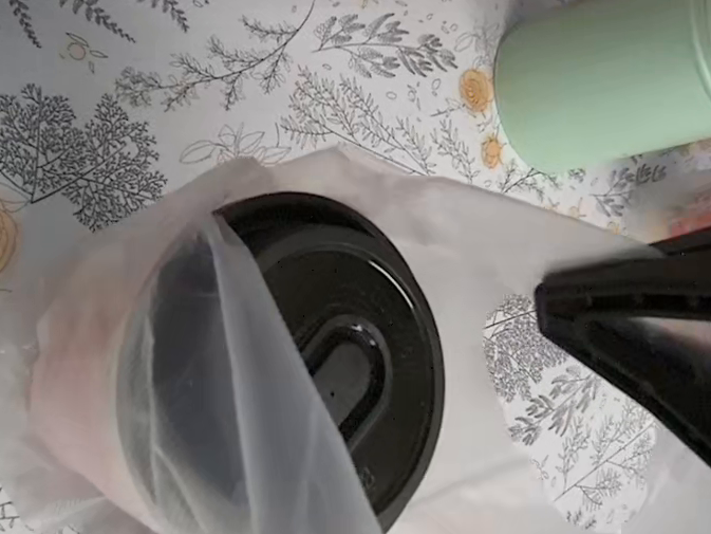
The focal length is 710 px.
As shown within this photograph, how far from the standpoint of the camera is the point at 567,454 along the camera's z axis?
0.498m

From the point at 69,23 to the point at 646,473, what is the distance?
19.13 inches

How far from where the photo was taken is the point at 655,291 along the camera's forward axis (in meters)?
0.170

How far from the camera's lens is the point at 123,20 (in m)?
0.327

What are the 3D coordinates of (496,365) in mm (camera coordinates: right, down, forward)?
(90, 59, 461)

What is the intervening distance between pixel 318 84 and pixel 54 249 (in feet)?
0.546

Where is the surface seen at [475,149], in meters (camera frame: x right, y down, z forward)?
(0.078, -0.072, 0.467)

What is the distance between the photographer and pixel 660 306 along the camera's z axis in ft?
0.560

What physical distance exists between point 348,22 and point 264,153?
0.316 ft

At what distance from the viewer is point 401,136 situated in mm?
429

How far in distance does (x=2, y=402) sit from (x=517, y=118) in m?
0.344

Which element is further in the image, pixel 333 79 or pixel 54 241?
pixel 333 79

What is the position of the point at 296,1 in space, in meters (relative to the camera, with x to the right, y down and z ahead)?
(-0.033, -0.136, 0.387)

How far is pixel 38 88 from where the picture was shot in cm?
30.1

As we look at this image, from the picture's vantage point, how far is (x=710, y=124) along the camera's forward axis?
15.66 inches

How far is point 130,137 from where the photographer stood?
1.065 ft

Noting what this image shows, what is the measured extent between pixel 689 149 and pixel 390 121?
345mm

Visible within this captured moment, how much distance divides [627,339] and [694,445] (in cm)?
3.1

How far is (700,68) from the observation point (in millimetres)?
378
